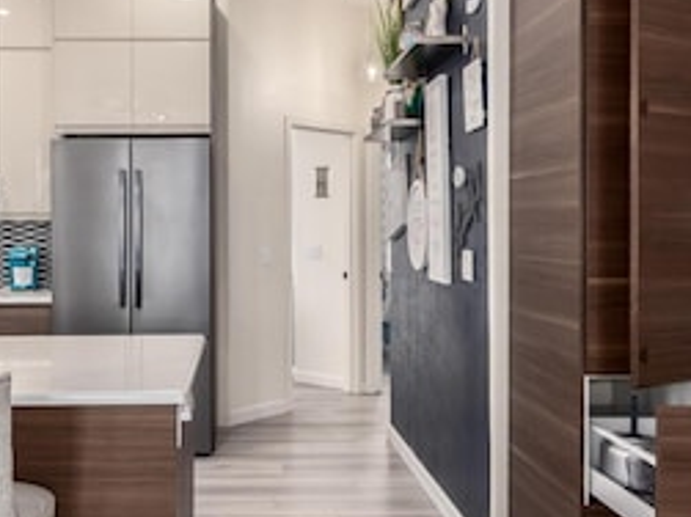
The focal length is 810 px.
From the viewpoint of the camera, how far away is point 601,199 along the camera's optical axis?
2.39 m

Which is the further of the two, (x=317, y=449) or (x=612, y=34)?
(x=317, y=449)

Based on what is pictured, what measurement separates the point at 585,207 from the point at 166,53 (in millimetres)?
2804

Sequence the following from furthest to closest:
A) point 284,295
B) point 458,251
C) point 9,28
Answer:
point 284,295
point 9,28
point 458,251

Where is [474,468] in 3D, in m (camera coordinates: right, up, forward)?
(0.49, -0.82, 3.29)

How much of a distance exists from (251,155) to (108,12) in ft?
4.33

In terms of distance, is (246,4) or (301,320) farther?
(301,320)

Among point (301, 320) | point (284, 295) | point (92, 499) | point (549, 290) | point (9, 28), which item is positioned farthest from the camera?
point (301, 320)

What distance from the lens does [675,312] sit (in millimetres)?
2201

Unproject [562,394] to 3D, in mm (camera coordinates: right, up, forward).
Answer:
(635, -404, 2541)

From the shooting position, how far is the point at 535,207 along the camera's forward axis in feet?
8.97

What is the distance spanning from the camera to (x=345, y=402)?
5.97 meters

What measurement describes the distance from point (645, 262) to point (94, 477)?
1.54m

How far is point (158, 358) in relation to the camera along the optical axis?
2.49 m

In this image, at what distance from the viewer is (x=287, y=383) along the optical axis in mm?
5582

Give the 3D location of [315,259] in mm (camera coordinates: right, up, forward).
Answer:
(-274, -3, 6500)

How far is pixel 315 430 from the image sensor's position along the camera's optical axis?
5.17 meters

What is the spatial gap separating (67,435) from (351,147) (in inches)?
165

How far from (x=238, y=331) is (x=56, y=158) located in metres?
1.62

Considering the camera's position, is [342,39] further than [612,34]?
Yes

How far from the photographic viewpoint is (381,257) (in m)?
6.15

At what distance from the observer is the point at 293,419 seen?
5.42 m

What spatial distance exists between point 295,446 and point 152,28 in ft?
8.36
